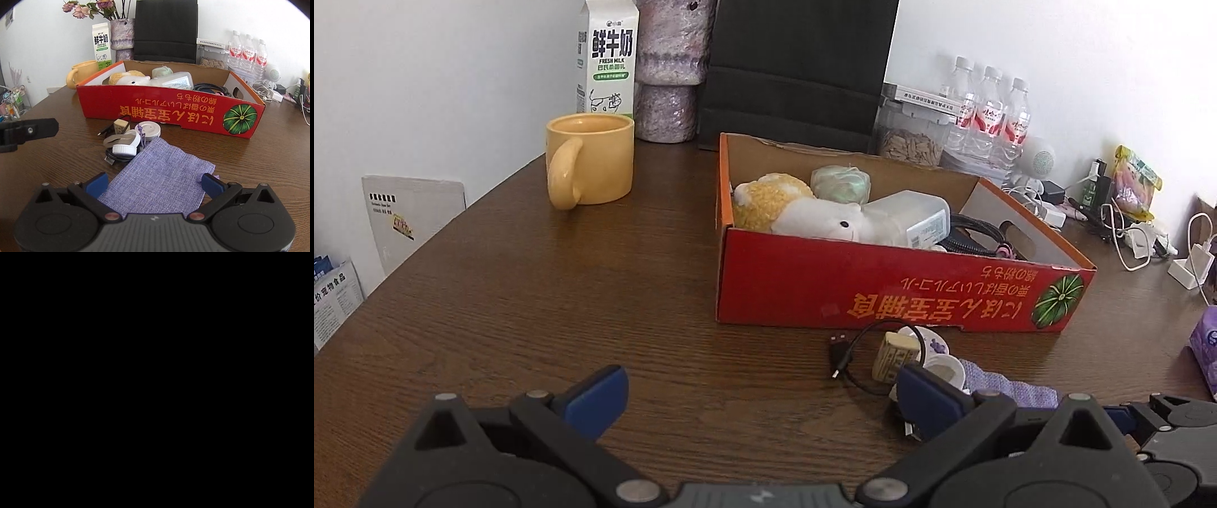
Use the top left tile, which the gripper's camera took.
### Estimate the camera's range to the flat lavender woven fabric pouch located at (160, 178).
15.9 centimetres

### dist the red cardboard box located at (174, 114) to the point at (201, 155)?
7.5 centimetres

### What's the z-distance of the point at (142, 202) from the camera?
13.5 centimetres

### whether the brown wooden table located at (241, 164) is farther from the viewer than the red cardboard box located at (174, 114)
nope

### Estimate how far from the lens the point at (201, 155) is.
19.4 centimetres

